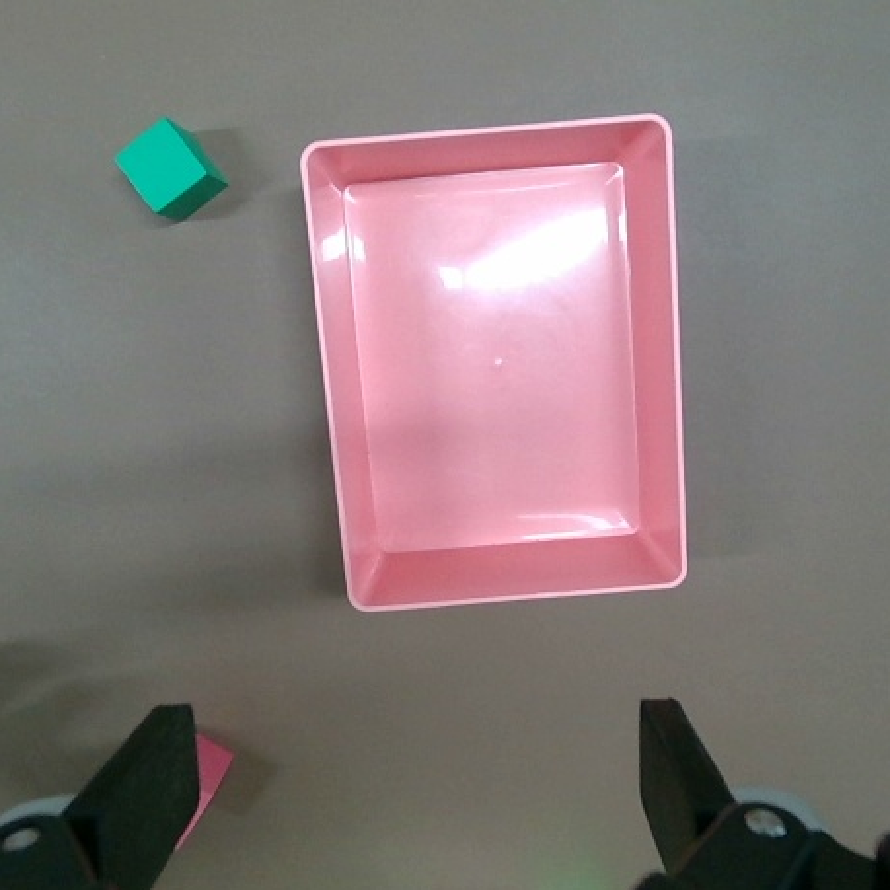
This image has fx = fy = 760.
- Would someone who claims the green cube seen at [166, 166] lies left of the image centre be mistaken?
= no
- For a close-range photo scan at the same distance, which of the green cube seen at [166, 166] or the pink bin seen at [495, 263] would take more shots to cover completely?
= the pink bin
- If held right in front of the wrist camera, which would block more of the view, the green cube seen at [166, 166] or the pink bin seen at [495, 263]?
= the pink bin
